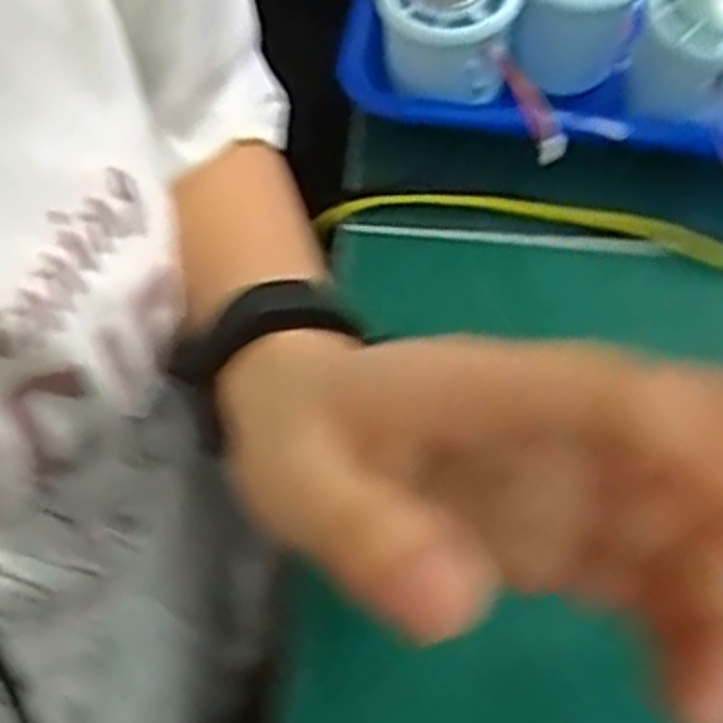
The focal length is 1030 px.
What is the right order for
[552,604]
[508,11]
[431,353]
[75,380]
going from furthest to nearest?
[552,604] > [508,11] > [75,380] > [431,353]

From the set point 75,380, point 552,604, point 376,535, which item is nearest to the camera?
point 376,535

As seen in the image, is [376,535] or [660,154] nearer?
[376,535]

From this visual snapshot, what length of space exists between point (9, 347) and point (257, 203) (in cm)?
15.6

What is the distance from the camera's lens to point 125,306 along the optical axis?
0.285 m

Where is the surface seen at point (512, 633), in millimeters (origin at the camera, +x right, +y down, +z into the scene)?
(91, 165, 623)

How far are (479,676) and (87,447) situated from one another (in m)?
0.409

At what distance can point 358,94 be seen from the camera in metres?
0.452

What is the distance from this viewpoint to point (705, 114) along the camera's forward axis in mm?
424

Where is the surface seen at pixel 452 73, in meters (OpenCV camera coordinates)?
(0.038, -0.120, 0.439)

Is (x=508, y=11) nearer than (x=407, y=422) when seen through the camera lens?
No

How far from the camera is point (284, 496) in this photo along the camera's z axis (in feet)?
0.750

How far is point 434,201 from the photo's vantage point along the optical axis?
0.446 meters

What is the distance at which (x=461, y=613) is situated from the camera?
18.2 cm

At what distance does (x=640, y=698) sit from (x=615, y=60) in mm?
338

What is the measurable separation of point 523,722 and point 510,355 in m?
0.467

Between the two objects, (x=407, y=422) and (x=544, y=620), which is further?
(x=544, y=620)

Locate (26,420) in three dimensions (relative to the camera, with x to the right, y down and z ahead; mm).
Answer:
(-89, 16, 269)

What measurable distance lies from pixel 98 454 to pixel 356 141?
0.223m

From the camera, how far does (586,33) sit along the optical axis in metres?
0.470

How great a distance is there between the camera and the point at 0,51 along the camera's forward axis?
24.6 cm

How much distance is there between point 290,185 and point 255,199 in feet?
0.066

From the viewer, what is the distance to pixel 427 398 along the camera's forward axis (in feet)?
0.705
